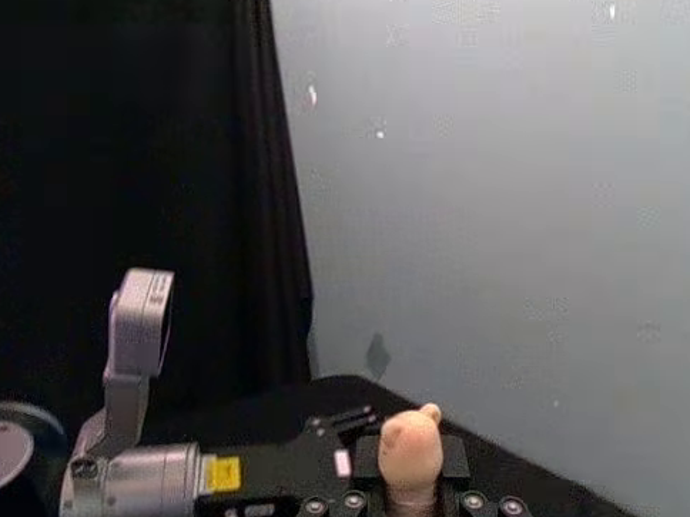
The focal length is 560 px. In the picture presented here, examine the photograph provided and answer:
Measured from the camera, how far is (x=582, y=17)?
0.479 metres

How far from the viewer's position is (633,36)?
0.442m

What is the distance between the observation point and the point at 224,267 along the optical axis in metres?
1.001

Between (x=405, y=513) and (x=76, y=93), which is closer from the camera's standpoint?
(x=405, y=513)

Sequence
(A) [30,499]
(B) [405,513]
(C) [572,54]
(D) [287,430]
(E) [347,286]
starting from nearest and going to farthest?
(B) [405,513]
(A) [30,499]
(C) [572,54]
(D) [287,430]
(E) [347,286]

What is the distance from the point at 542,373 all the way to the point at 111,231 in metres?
0.686

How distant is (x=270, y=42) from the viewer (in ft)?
3.223

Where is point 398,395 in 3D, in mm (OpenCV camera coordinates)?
(79, 201, 816)

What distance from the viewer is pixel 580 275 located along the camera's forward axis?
51.5 cm

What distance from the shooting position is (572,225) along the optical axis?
20.37 inches

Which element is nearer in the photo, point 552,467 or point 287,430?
point 552,467

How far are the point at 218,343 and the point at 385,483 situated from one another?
903 millimetres

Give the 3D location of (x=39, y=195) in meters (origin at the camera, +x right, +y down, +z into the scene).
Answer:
(-0.452, -0.092, 0.862)

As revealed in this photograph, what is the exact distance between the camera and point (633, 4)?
0.438m

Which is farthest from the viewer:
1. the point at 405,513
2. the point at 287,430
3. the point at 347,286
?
the point at 347,286

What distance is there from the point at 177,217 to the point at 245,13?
36.0cm

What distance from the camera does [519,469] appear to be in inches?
22.83

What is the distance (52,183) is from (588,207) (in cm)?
75.7

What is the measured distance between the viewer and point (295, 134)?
983 mm

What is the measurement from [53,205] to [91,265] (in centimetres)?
10.4

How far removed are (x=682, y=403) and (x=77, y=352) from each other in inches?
33.01

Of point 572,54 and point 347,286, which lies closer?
point 572,54

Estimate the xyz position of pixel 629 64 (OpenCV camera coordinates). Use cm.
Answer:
(23.3, -15.9, 44.7)
